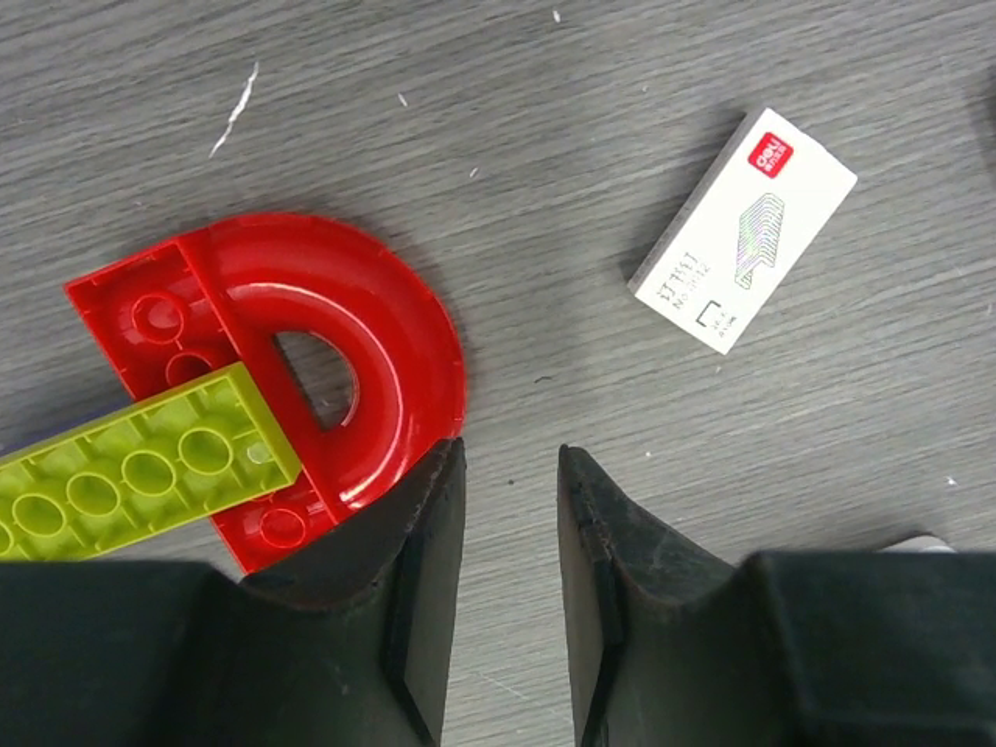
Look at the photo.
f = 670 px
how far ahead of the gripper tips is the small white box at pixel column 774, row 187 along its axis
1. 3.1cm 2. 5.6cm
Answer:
2
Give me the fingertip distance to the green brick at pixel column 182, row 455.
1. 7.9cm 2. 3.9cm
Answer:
1
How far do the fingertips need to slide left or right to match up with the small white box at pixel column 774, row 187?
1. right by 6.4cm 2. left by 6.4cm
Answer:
1
